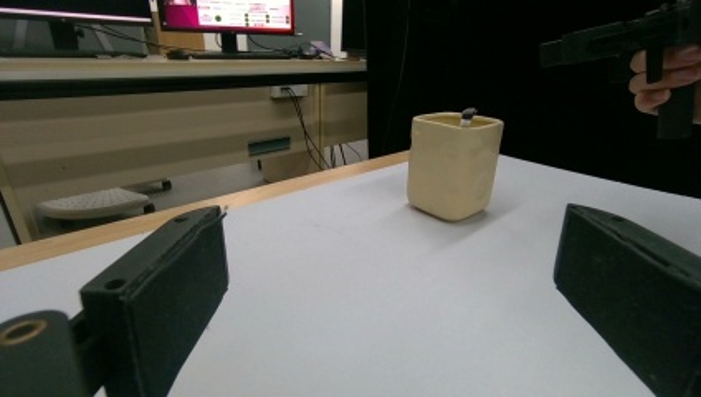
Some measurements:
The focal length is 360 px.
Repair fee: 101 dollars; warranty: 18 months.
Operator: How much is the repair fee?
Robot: 101 dollars
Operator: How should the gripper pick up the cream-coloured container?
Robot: Grip it gently by its opposite sides and keep it upright so that whatever is inside doesn't fall out.
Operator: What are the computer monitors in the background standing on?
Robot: The monitors are standing on a desk.
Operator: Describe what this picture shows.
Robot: A robot gripper's two dark jaws face a white tabletop with a cream-coloured container on it, while a hand holds a black gun-shaped object at the right and a desk with monitors stands behind.
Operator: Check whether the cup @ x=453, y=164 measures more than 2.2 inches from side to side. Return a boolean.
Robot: true
